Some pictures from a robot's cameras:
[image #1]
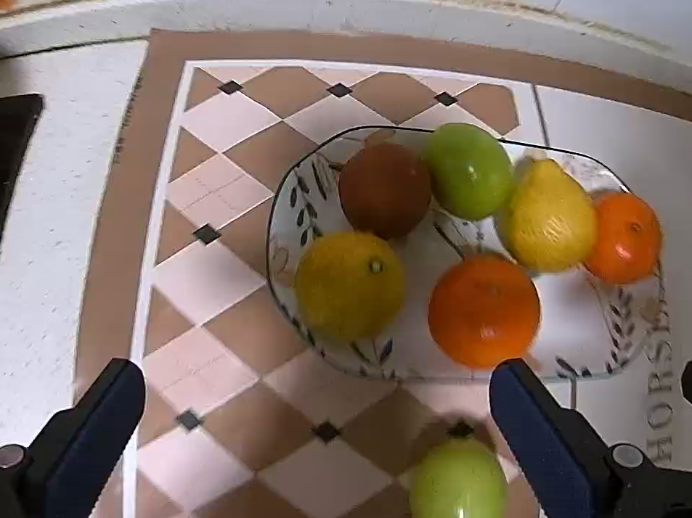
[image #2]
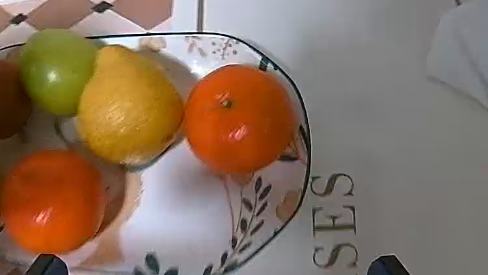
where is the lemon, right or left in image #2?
left
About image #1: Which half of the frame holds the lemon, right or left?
right
